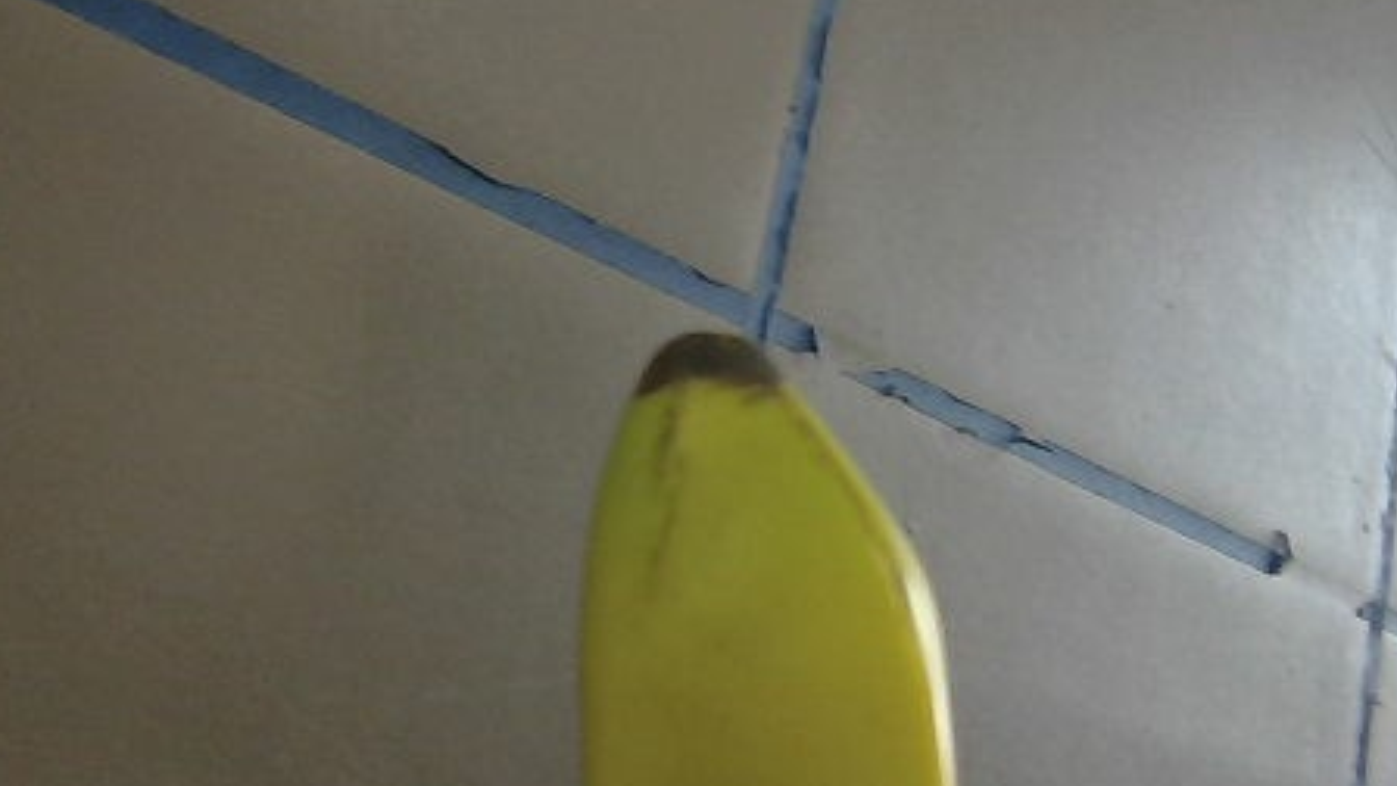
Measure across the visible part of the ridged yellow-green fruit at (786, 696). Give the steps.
Actual span ≈ 2.9 cm
Endpoints: (584, 707), (942, 689)
Apparent span = sqrt((942 - 584)^2 + (707 - 689)^2) = 358 px
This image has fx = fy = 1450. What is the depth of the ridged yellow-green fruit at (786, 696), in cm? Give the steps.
Depth = focal length * actual span / apparent span = 1450 * 2.9 / 358 = 11.7 cm
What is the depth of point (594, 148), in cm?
38.5
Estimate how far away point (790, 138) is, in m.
0.431
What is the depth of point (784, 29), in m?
0.430
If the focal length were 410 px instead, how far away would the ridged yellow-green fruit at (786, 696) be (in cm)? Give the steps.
Depth = focal length * actual span / apparent span = 410 * 2.9 / 358 = 3.3 cm
